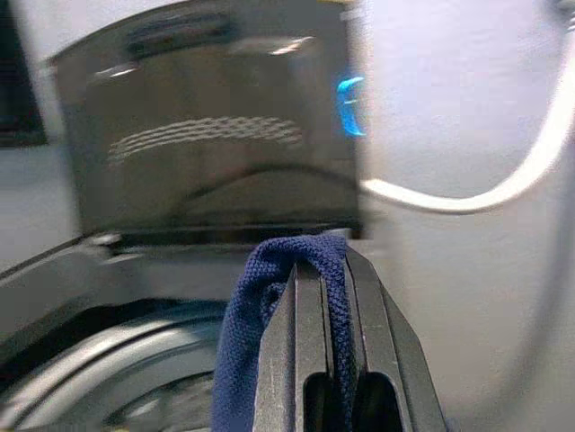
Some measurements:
The blue glow seen at (349, 105) and the point at (395, 38): distance?
[1] 5 inches [2] 7 inches
[2]
Guess how far the raised lid seen at (210, 134) is from the lens.
[1] 19 inches [2] 29 inches [3] 46 inches [4] 12 inches
[1]
Depth of the blue glow seen at (349, 105) from the viewer?
[1] 47 inches [2] 23 inches [3] 17 inches [4] 33 inches
[3]
What depth would a depth sensor at the camera report for the point at (437, 153)?
[1] 50 inches [2] 21 inches [3] 32 inches [4] 76 inches
[2]
What's the camera depth reading for the point at (395, 38)?
[1] 80 inches [2] 41 inches [3] 21 inches [4] 159 inches
[3]
distance from camera to the point at (525, 353)?
[1] 33 inches [2] 22 inches [3] 48 inches [4] 15 inches
[2]
Could you estimate how far the point at (501, 49) is from the camera?
[1] 67 inches [2] 20 inches [3] 36 inches
[2]
